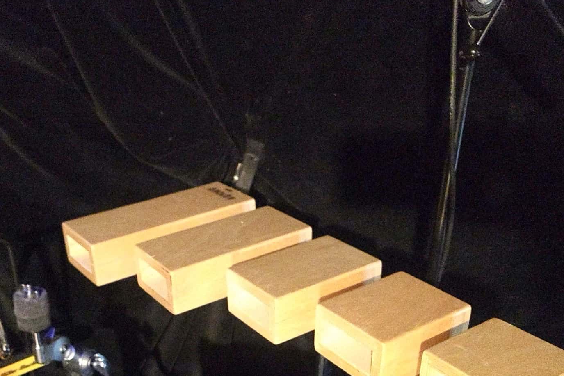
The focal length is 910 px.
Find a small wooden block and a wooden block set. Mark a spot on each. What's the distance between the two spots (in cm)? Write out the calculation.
Small wooden block: pixel (143, 224), depth ≈ 91.9 cm
Wooden block set: pixel (335, 308), depth ≈ 78.1 cm
Difference in the image plane ≈ 19.8 cm
Depth difference = 91.9 - 78.1 = 13.8 cm
Total distance = √(difference in the image plane² + depth difference²) = √(19.8² + 13.8²) = 24.1 cm
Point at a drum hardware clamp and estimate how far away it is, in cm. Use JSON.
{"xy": [76, 370], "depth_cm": 96.2}
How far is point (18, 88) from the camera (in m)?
1.02
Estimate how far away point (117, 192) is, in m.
1.09
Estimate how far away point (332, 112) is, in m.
0.96
